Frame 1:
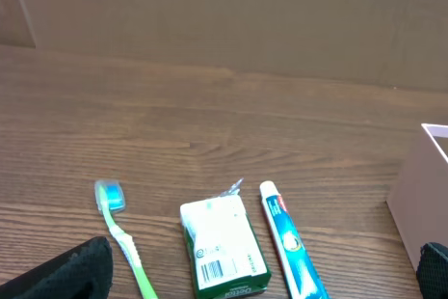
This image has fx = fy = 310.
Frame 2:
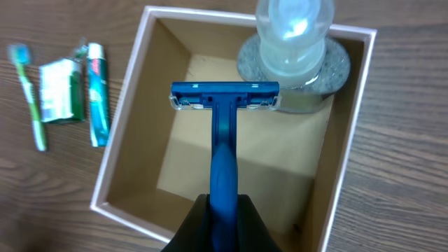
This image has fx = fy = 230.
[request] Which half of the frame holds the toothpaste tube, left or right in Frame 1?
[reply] Right
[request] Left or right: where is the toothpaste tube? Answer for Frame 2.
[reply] Left
